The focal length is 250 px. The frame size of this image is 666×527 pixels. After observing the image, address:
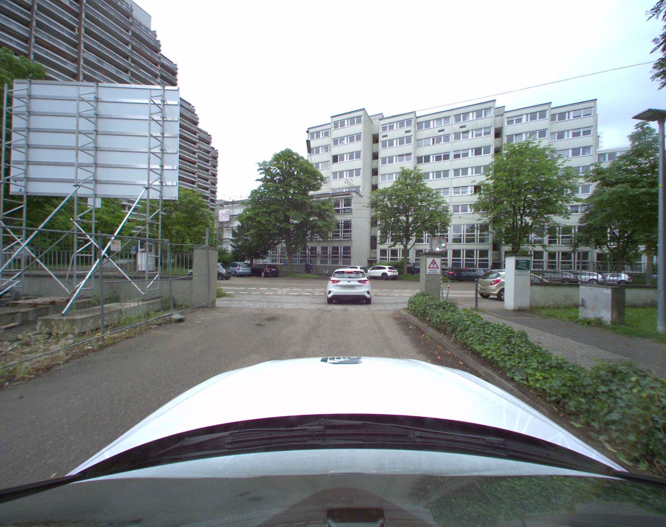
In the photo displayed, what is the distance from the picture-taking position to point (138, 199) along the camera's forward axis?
7.81 m

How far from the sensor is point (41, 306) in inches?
239

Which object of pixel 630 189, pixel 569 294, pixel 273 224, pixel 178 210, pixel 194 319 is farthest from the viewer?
pixel 178 210

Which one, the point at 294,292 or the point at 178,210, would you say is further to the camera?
the point at 178,210

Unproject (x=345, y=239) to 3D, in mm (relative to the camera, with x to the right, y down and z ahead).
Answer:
(1114, -3224, 36231)

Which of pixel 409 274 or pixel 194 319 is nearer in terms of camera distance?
pixel 194 319

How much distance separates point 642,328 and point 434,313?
173 inches

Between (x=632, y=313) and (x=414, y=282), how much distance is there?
54.7 feet

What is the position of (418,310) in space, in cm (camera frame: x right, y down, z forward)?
(208, 122, 638)

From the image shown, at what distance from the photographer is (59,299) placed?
652 cm

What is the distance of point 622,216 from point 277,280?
74.1 ft

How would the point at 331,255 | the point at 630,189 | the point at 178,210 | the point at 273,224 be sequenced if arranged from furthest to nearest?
the point at 331,255
the point at 178,210
the point at 273,224
the point at 630,189

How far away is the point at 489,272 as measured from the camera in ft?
43.7

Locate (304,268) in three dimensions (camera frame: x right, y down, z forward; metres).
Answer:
(-4.90, 0.85, 36.93)

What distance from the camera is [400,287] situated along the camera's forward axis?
18118 millimetres

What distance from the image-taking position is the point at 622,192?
1279 cm

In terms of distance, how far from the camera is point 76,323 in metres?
4.93

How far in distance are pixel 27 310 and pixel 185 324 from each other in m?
3.46

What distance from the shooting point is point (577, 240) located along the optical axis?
119 ft

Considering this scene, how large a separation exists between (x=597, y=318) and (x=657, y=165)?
3536mm

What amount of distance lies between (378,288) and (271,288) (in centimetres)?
716

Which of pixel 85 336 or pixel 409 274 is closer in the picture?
pixel 85 336

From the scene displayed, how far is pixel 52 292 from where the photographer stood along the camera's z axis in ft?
26.1
